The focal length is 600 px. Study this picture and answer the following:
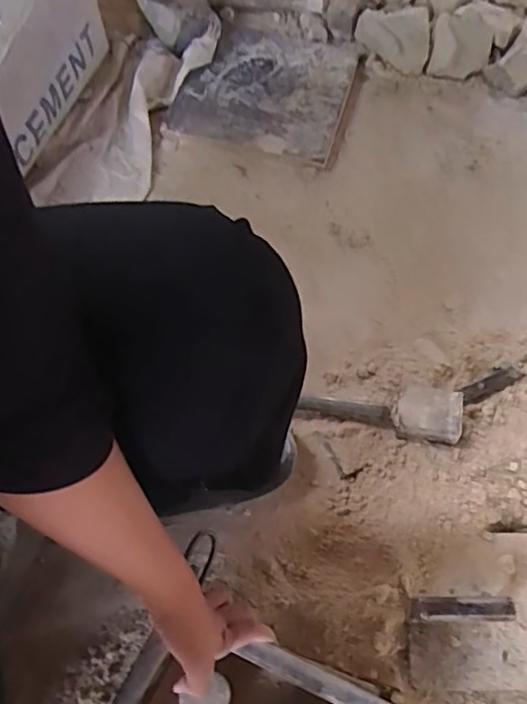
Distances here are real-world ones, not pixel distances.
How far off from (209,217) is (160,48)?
2.414 feet

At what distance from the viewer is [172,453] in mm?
418

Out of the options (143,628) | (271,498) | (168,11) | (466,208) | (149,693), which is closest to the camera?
(149,693)

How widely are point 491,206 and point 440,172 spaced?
0.314 feet

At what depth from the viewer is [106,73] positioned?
1023 mm

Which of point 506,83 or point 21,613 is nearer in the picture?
point 21,613

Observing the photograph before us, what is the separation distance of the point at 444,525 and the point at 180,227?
1.383ft

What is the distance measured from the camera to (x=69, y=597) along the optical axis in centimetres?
66.3

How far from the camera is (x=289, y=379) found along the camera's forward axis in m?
0.423

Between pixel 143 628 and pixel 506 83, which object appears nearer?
pixel 143 628

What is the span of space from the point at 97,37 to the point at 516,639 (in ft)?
3.142

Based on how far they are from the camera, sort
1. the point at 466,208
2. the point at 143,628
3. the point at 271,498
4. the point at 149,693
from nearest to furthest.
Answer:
the point at 149,693, the point at 143,628, the point at 271,498, the point at 466,208

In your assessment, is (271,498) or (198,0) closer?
(271,498)

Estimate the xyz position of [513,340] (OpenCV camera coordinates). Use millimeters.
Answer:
(334, -12, 783)

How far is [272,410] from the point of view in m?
0.427

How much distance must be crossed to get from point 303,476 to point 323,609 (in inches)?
6.45

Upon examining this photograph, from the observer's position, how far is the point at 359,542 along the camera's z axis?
65.2 centimetres

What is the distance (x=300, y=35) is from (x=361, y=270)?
0.434m

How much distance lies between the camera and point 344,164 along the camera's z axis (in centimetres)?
94.2

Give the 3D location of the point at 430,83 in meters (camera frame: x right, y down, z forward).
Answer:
(0.270, -0.411, 1.014)

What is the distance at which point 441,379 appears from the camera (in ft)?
2.496

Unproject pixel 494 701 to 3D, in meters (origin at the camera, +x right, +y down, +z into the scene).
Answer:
(0.245, 0.371, 0.561)

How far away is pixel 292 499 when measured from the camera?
70.1 centimetres
